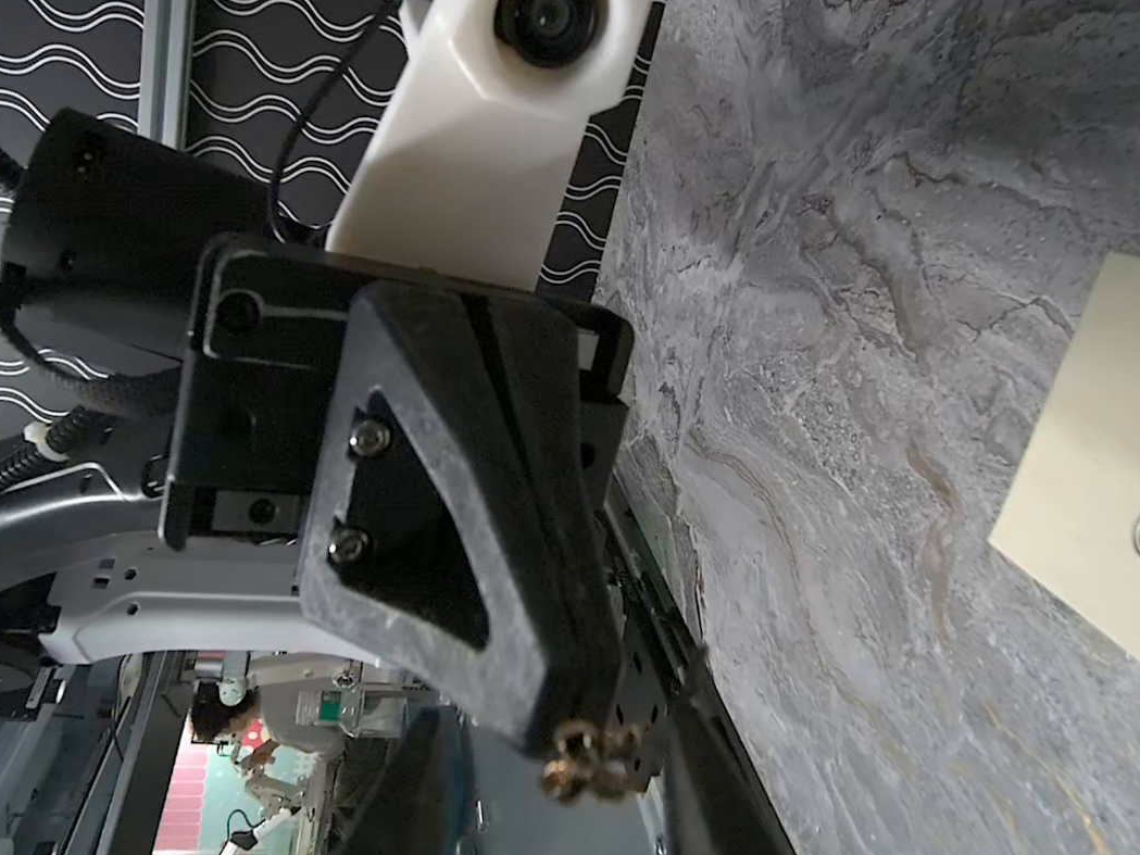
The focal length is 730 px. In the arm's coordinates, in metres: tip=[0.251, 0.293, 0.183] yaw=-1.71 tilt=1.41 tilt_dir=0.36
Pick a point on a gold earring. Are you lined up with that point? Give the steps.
Gold earring: at (590, 763)
Where the gripper would land if it went straight down: (566, 749)
Gap right in the image ≈ 0.000 m
Gap up in the image ≈ -0.002 m
Image right, in the arm's axes = (cos(yaw), sin(yaw)) = (cos(-1.71), sin(-1.71)) = (-0.139, -0.990)
Image up, in the arm's axes = (-sin(yaw), cos(yaw)) = (0.990, -0.139)
Move = gap right · image right + gap up · image up = 0.000 · (-0.139, -0.990) + (-0.002) · (0.990, -0.139) = (-0.002, 0.000) m
New position = tip + move = (0.251, 0.293) + (-0.002, 0.000) = (0.249, 0.293) m
Distance to move = √((-0.002)² + 0.000²) = 0.002 m
Lined up (within 0.02 m)? 0.002 < 0.02, so yes
